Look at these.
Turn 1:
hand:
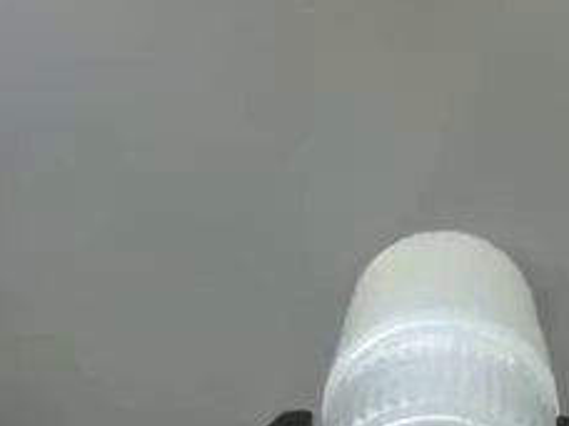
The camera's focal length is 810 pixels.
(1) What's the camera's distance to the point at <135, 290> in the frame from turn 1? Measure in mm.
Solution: 151
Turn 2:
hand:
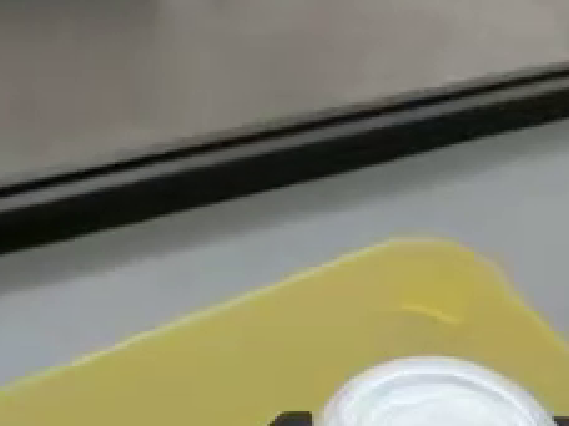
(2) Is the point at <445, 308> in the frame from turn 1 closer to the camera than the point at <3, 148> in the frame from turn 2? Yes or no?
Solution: Yes
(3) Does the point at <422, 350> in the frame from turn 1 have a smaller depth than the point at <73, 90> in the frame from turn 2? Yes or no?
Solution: Yes
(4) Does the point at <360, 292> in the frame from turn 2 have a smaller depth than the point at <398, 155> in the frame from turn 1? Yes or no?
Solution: No
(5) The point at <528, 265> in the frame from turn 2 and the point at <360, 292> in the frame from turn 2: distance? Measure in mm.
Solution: 117
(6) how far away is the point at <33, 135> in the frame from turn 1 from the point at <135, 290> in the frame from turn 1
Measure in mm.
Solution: 32
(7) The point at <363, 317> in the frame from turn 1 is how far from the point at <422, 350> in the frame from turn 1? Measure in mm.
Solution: 18
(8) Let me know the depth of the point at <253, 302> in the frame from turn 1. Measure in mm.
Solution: 147
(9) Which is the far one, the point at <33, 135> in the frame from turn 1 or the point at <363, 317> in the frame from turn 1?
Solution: point at <33, 135> in the frame from turn 1
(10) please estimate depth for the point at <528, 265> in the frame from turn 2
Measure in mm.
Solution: 274
